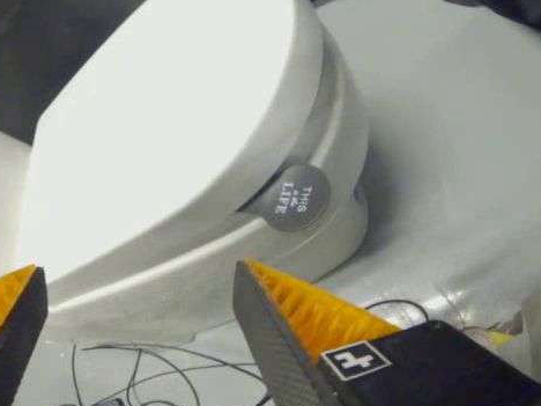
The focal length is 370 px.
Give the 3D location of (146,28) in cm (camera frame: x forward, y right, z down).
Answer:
(35.2, -13.0, -22.1)

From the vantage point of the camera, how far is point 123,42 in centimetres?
37.7

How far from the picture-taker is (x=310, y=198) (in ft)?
0.80

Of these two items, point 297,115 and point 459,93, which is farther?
point 459,93

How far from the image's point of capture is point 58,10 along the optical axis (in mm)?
725

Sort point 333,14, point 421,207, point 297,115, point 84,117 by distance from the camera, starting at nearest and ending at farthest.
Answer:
point 297,115 → point 84,117 → point 421,207 → point 333,14

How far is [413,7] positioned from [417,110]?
344 mm

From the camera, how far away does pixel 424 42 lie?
0.73m

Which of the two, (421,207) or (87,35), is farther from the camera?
(87,35)

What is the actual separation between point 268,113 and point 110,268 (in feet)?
0.64

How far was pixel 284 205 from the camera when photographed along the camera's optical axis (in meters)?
0.24

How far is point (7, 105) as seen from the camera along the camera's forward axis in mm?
891

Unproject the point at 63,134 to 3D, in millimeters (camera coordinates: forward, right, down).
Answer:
(428, -271, -98)

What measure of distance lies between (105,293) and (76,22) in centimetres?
87.6

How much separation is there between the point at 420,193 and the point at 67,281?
0.58 meters

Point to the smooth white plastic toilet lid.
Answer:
[179,106]

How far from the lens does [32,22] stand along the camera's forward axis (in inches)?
28.03

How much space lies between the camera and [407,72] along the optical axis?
740 mm
